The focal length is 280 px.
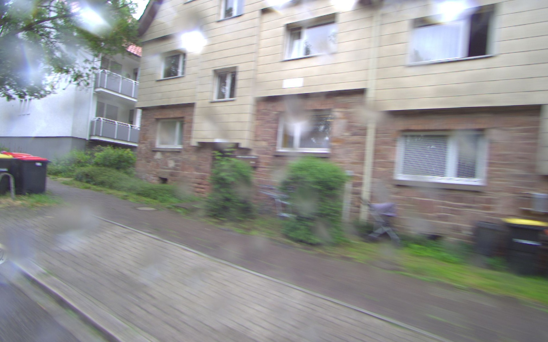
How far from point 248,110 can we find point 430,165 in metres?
5.42

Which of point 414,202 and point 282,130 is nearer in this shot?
point 414,202

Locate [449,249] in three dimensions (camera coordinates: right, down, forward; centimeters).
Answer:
(379, 148, 611)

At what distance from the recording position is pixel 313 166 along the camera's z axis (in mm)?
6151

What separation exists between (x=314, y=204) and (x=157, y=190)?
19.5 feet

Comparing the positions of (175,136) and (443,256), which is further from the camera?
(175,136)

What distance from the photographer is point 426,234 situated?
6.56 m

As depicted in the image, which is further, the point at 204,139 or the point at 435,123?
the point at 204,139

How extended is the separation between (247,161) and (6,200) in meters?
6.07

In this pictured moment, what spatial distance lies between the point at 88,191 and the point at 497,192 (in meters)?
12.1

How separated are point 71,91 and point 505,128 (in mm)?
19198

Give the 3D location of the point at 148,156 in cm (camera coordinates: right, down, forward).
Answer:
(-540, -93, 1197)

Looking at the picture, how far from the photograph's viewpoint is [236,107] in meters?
9.33

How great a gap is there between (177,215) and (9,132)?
67.2 feet

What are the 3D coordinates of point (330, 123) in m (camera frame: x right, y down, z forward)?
(1.63, -1.55, 8.24)

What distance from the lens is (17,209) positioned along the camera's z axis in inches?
246

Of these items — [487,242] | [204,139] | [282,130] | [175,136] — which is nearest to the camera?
[487,242]

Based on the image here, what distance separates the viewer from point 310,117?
28.7 feet

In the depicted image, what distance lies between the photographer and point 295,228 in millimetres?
6297

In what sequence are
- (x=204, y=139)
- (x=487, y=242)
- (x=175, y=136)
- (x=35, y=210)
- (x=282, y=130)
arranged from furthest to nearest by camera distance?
1. (x=175, y=136)
2. (x=204, y=139)
3. (x=282, y=130)
4. (x=35, y=210)
5. (x=487, y=242)

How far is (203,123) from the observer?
999cm

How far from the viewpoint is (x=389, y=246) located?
6.22 metres

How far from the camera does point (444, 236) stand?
6380 mm
